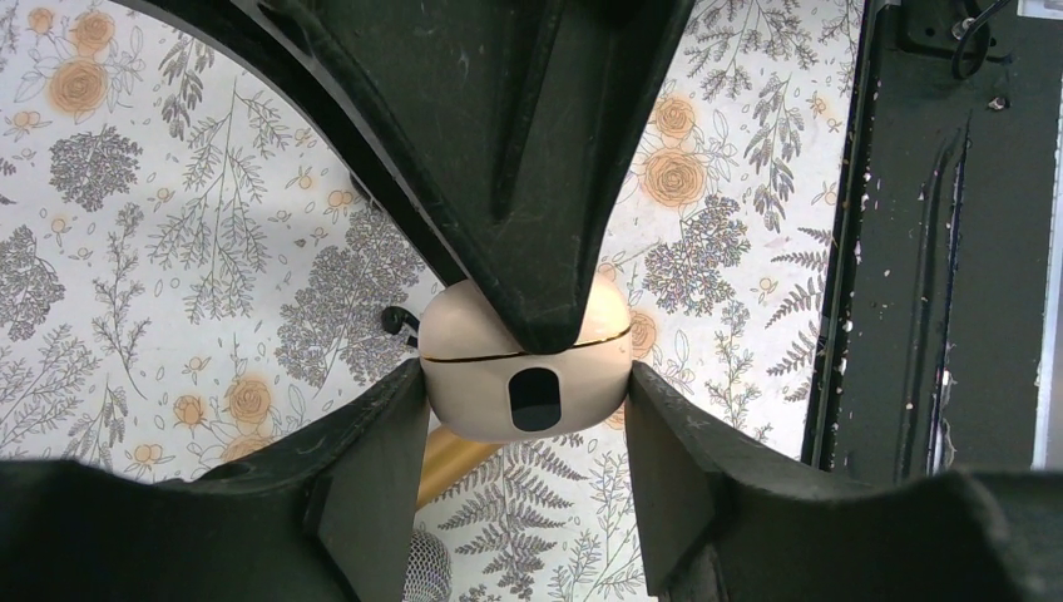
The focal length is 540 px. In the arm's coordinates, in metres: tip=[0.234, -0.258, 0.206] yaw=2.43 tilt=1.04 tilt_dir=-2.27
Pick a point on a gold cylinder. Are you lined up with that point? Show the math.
Gold cylinder: at (455, 454)
Going straight down, the gripper lands at: (526, 374)
Gap right in the picture ≈ -0.047 m
Gap up in the picture ≈ -0.039 m
Picture right, in the arm's axes = (cos(yaw), sin(yaw)) = (cos(2.43), sin(2.43)) = (-0.757, 0.653)
Picture up, in the arm's axes = (-sin(yaw), cos(yaw)) = (-0.653, -0.757)
Move = gap right × picture right + gap up × picture up = -0.047 × (-0.757, 0.653) + (-0.039) × (-0.653, -0.757) = (0.061, -0.001) m
Target = tip + move = (0.234, -0.258) + (0.061, -0.001) = (0.295, -0.259) m
Length of the move = √(0.061² + (-0.001)²) = 0.061 m
Lined up (within 0.02 m)? 0.061 ≥ 0.02, so no
